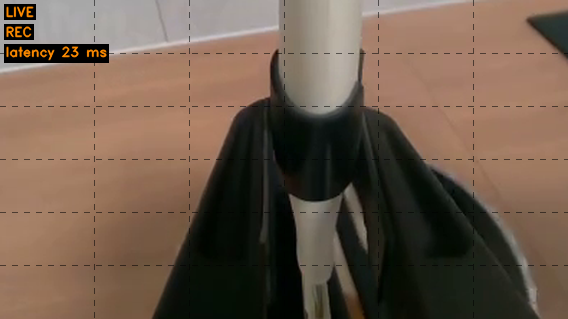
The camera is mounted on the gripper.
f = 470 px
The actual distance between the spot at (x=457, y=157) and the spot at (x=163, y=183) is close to 316 millimeters.
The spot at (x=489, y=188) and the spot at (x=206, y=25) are 433 millimeters apart.
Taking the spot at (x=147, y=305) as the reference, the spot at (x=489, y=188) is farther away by 86 millimeters.
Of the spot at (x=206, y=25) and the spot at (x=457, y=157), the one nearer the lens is the spot at (x=457, y=157).
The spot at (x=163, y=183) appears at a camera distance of 481 millimeters.
